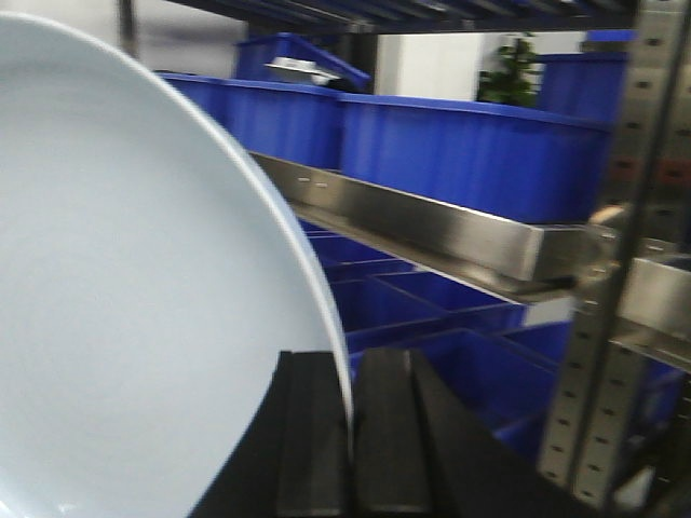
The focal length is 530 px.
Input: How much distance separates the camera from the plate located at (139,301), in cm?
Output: 15.3 cm.
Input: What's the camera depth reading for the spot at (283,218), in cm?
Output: 11.1 cm.
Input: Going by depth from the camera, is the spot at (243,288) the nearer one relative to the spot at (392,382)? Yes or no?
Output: No.
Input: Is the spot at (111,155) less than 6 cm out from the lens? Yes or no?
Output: No.
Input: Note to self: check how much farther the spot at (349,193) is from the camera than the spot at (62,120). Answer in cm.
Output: 86.7 cm.
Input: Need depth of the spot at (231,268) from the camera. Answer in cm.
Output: 14.2 cm.
